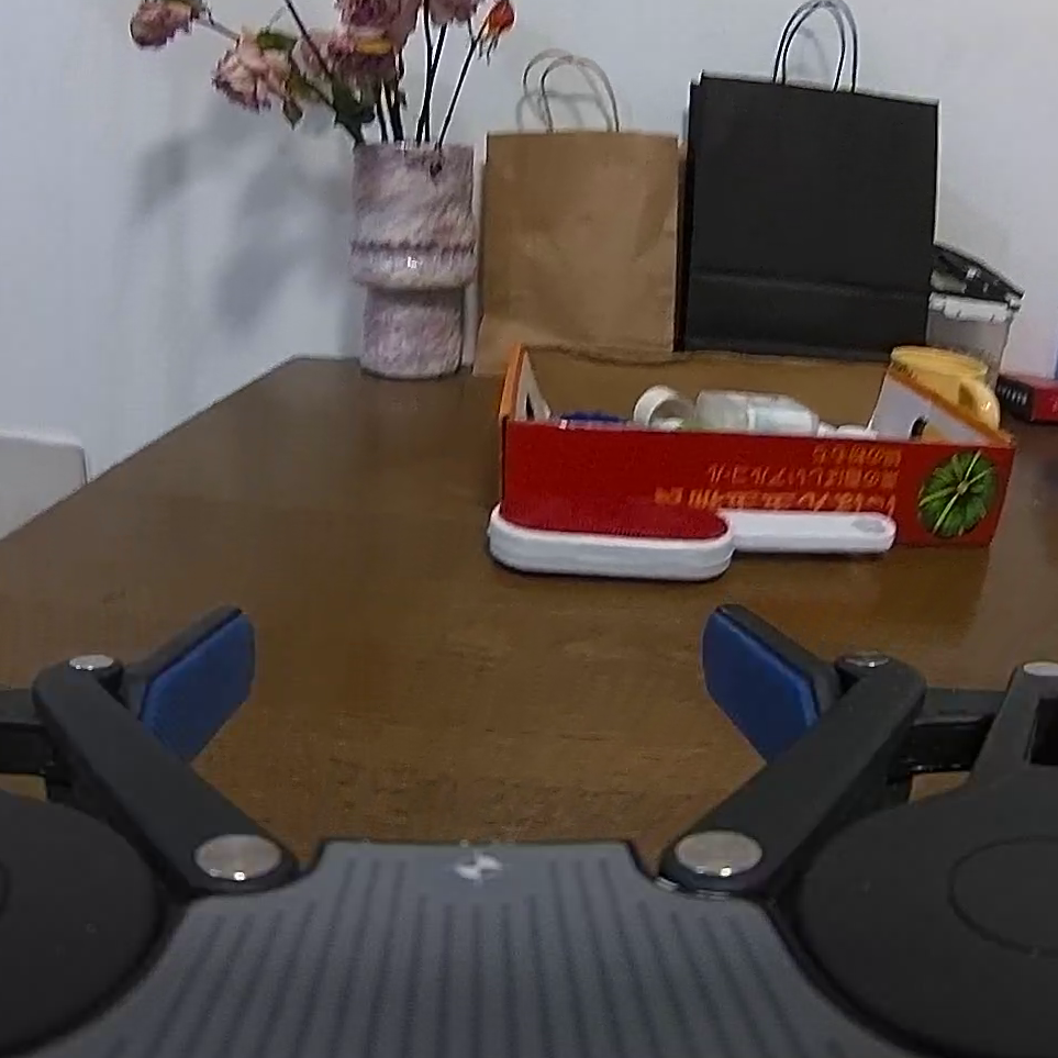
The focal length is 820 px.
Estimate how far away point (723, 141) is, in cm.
74.3
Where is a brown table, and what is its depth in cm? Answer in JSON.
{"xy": [311, 563], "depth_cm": 43.7}
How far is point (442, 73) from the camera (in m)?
0.864
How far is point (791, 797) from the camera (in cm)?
6.8
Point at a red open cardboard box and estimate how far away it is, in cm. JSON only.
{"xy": [750, 480], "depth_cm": 45.6}
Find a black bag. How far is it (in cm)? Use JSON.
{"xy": [811, 222], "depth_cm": 74.3}
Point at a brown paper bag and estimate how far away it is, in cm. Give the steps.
Pixel: (580, 244)
Edges: (481, 210), (677, 217)
Apparent size = √((677 − 481)² + (217 − 210)²) = 196 px
Real size ≈ 20.8 cm
Distance from the camera = focal length × real size / apparent size = 820 × 20.8 / 196 = 87.0 cm
